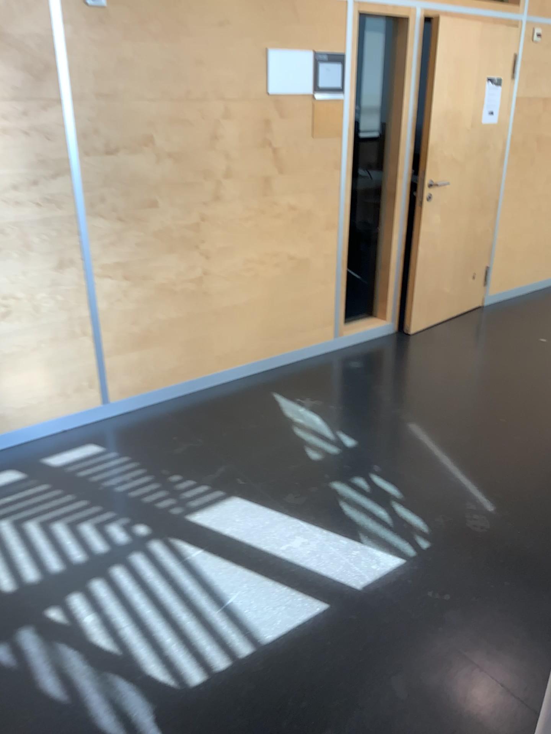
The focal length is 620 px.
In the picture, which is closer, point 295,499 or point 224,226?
point 295,499

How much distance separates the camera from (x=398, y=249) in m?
4.19

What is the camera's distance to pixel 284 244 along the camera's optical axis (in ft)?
12.0

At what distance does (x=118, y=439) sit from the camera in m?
3.05

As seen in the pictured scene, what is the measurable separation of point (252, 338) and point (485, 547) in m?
1.91

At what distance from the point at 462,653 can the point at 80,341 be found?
2.19m

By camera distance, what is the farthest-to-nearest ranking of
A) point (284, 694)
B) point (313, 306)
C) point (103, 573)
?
point (313, 306) > point (103, 573) > point (284, 694)

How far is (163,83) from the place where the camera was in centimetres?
290

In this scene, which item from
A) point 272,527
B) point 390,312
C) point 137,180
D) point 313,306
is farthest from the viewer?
point 390,312

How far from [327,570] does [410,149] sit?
2.81 metres

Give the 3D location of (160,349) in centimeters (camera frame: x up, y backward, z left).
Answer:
(5, -338, 63)

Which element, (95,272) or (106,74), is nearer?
(106,74)

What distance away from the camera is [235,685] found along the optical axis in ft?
5.78

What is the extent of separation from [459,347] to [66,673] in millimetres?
3168

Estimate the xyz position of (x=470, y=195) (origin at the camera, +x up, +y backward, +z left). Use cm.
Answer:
(119, -445, -142)

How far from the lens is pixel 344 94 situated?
3.48m

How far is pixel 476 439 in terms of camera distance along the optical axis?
3.03 metres

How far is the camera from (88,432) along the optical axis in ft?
10.2

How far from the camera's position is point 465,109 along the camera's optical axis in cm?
414

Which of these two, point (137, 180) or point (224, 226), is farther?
point (224, 226)

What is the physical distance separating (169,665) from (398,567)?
0.86 metres

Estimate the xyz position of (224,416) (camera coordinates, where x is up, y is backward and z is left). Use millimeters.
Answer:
(-302, -3270, 268)

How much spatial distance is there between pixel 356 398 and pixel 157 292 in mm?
1234
